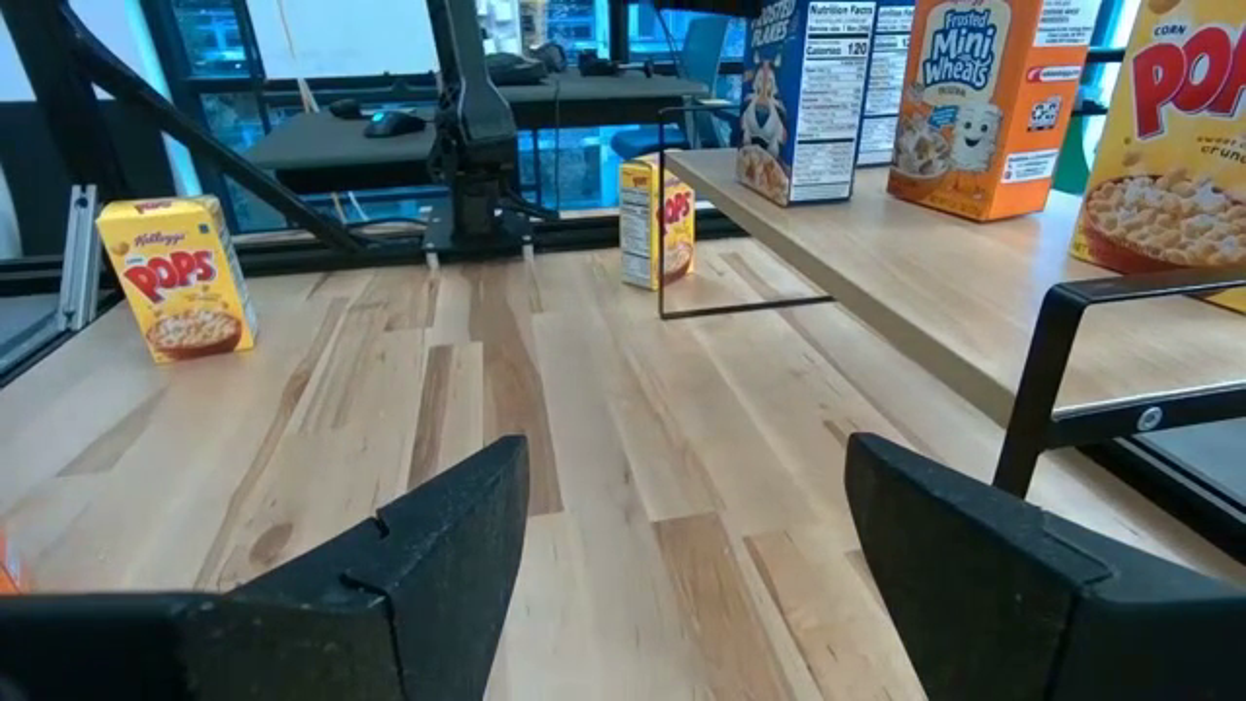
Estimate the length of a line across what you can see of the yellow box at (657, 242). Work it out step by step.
Real size: about 12.1 cm
Edges: (657, 162), (657, 287)
Size in pixels = 287 - 162 = 125 px
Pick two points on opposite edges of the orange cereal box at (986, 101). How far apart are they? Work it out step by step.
Real size: about 7.9 cm
Edges: (906, 88), (1069, 115)
Size in pixels = sqrt((1069 - 906)^2 + (115 - 88)^2) = 165 px
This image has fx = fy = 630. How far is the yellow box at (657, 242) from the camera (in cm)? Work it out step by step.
Depth = focal length * real size / size in pixels = 630 * 12.1 / 125 = 61.0 cm
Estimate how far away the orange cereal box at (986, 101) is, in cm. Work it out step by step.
Depth = focal length * real size / size in pixels = 630 * 7.9 / 165 = 30.2 cm
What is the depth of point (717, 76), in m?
3.161
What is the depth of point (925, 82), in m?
0.330
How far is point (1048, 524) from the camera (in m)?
0.070
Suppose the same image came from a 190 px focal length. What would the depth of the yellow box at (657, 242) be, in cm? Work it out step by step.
Depth = focal length * real size / size in pixels = 190 * 12.1 / 125 = 18.4 cm
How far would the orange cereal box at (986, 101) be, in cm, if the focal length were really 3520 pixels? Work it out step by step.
Depth = focal length * real size / size in pixels = 3520 * 7.9 / 165 = 168.5 cm
